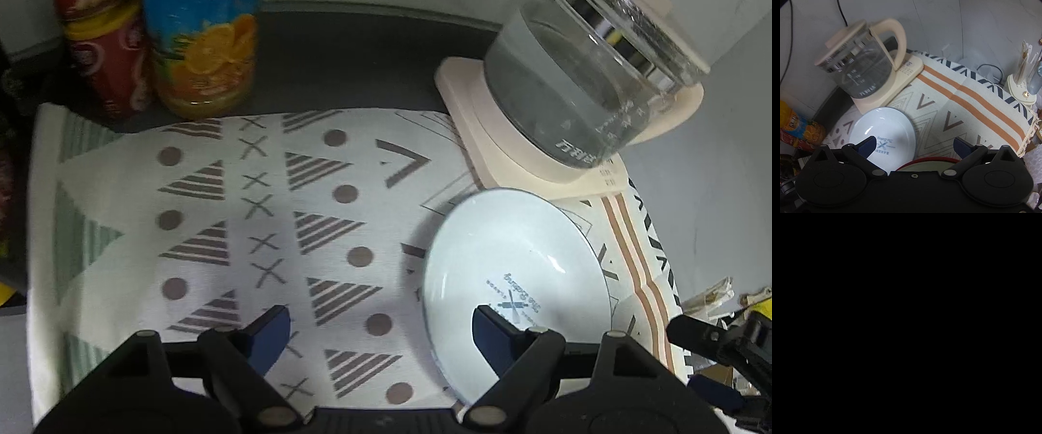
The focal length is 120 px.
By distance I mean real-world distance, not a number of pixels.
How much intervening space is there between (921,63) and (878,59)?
12.4 centimetres

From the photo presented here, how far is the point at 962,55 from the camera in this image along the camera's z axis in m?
0.88

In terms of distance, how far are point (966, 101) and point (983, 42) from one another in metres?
0.69

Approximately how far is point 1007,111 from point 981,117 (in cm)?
6.8

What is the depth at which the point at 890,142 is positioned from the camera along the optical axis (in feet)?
0.85

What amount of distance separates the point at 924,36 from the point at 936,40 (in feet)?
0.33

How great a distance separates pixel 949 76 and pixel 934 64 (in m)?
0.06

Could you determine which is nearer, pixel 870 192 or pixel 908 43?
pixel 870 192

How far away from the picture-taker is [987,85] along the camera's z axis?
248mm

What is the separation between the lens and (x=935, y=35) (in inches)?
22.03

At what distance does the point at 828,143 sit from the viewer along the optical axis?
31.3 cm

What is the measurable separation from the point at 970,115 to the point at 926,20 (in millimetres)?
493

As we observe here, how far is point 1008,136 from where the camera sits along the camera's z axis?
192 mm

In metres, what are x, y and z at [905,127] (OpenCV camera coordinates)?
(-0.018, 0.039, 0.254)

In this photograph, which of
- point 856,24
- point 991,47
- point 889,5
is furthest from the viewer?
point 991,47

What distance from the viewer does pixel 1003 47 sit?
54.6 centimetres

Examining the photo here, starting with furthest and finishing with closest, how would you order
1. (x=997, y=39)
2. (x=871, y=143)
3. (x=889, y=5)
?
(x=997, y=39) > (x=889, y=5) > (x=871, y=143)

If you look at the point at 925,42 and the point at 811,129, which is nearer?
the point at 811,129

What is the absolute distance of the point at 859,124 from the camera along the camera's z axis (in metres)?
0.27

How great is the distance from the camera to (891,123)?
273mm

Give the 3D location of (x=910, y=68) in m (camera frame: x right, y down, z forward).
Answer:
(-0.010, -0.109, 0.315)

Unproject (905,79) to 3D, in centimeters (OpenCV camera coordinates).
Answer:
(-2.4, -7.6, 30.2)

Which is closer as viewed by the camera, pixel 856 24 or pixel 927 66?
pixel 856 24
